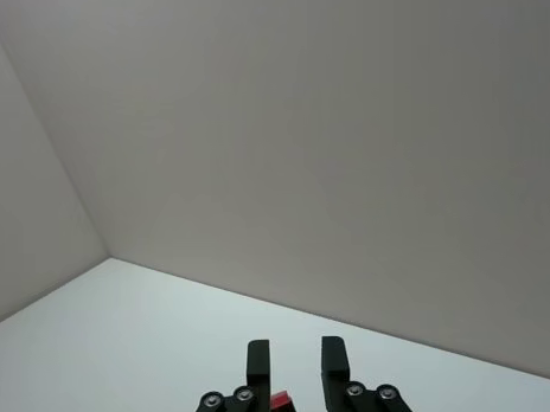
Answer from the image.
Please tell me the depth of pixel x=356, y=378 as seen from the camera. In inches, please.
In this image, the depth of pixel x=356, y=378 is roughly 17.7 in.
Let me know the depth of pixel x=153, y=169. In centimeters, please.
From the lens, pixel x=153, y=169 is about 65.6 cm away.
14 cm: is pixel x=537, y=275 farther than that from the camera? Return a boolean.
true
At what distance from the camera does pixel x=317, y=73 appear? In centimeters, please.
The depth of pixel x=317, y=73 is 39.3 cm.
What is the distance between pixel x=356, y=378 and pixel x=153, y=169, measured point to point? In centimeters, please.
Pixel x=356, y=378 and pixel x=153, y=169 are 39.0 cm apart.
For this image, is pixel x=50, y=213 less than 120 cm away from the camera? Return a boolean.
true
